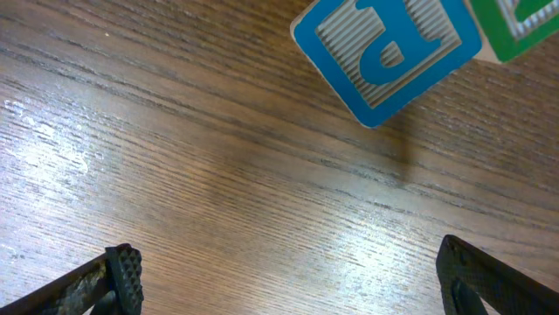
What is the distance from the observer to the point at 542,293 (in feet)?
0.199

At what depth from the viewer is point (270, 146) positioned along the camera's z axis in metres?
0.103

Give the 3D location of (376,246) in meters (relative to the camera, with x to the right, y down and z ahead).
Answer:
(0.042, 0.038, 0.123)

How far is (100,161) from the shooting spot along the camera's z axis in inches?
4.29

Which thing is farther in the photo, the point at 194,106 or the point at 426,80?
the point at 194,106

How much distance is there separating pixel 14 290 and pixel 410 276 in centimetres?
19.8

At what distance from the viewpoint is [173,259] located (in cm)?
13.1

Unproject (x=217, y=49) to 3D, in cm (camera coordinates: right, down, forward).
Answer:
(-2.0, -3.4, 8.9)

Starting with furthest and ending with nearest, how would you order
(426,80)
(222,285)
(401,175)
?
(222,285)
(401,175)
(426,80)

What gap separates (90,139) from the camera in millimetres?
105

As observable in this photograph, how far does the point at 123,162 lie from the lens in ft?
0.357

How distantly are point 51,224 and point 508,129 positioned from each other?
0.186 meters

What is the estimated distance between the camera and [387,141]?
0.101m

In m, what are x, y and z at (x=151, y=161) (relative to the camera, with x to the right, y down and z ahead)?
(-0.049, 0.001, 0.108)

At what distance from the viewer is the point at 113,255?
0.080 m

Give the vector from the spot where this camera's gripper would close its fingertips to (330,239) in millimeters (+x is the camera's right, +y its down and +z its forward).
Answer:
(23, 1, 27)

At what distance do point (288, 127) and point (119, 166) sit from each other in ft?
0.222

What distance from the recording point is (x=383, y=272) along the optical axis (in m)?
0.130

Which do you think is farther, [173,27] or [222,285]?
[222,285]

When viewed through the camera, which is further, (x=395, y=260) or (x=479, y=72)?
(x=395, y=260)

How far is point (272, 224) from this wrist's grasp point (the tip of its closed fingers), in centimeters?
2.5

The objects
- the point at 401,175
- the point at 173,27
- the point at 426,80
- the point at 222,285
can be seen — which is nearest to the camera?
the point at 426,80

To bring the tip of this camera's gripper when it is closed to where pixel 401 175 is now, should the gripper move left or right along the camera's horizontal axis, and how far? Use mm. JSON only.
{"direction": "right", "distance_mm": 47}

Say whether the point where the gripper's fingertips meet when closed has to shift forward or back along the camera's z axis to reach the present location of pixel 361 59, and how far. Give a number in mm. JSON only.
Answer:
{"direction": "back", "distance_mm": 34}

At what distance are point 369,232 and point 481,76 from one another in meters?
0.070

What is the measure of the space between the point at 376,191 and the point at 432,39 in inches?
2.52

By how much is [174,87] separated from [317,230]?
7.9 centimetres
